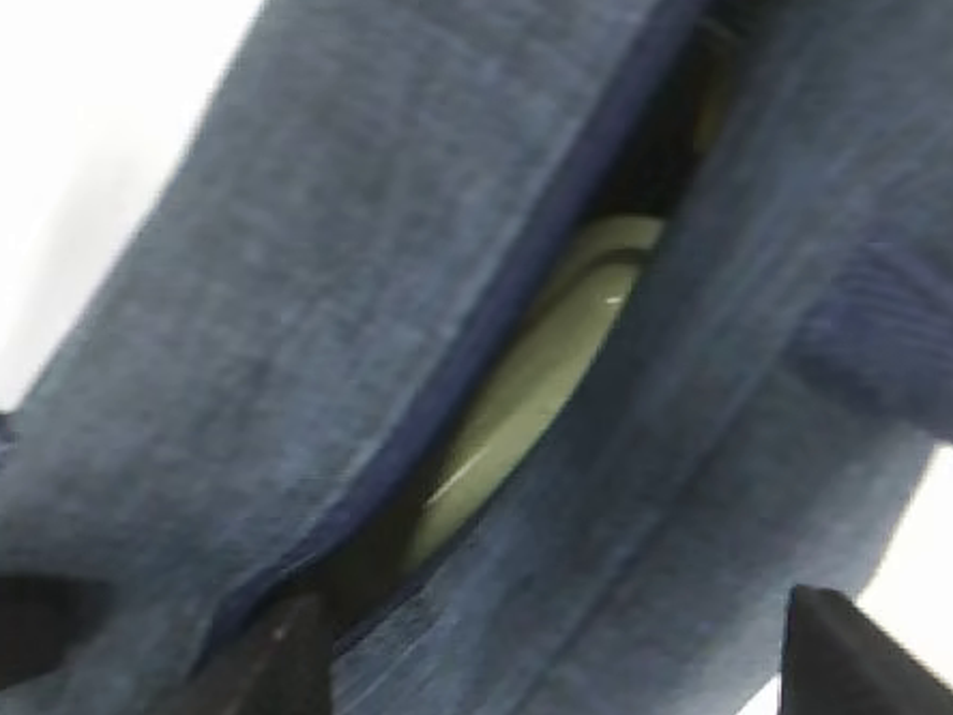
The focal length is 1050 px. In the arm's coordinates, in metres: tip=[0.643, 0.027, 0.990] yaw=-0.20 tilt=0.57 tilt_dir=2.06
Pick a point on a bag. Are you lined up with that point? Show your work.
Bag: at (290, 505)
Spot straight below the gripper: (801, 530)
Offset right in the picture ~ -0.054 m
Offset up in the picture ~ 0.017 m
Picture right, in the arm's axes = (cos(yaw), sin(yaw)) = (cos(-0.20), sin(-0.20)) = (0.980, -0.199)
Picture up, in the arm's axes = (-sin(yaw), cos(yaw)) = (0.199, 0.980)
Move = offset right * picture right + offset up * picture up = -0.054 * (0.980, -0.199) + 0.017 * (0.199, 0.980) = (-0.050, 0.027) m
New position = tip + move = (0.643, 0.027) + (-0.050, 0.027) = (0.593, 0.054) m
Length of the move = sqrt((-0.050)**2 + 0.027**2) = 0.057 m
Lined up (within 0.02 m)? 0.057 >= 0.02, so no
